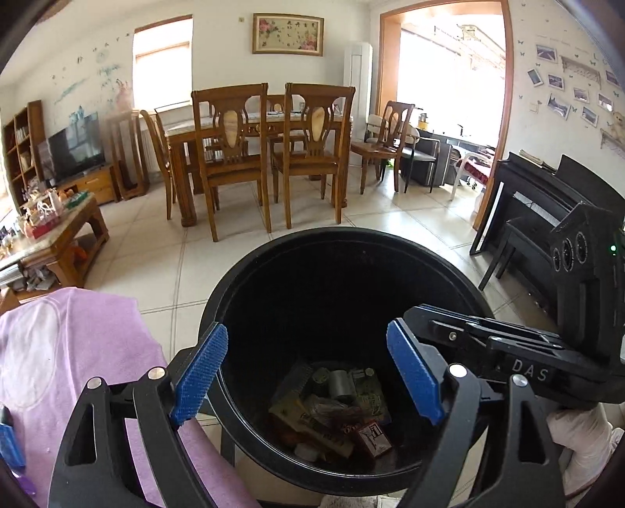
Query: Judging by depth only, is point 149,253 nearer to the viewer than point 354,281?
Result: no
Query: I'm trying to figure out if point 245,287 or point 227,400 is closer to the camera. Which?
Result: point 227,400
Query: depth from camera for point 301,57
Answer in metres.
Result: 2.411 metres
Query: How big is the depth gap between point 501,153 and point 182,386 (metres)?
Result: 1.371 metres
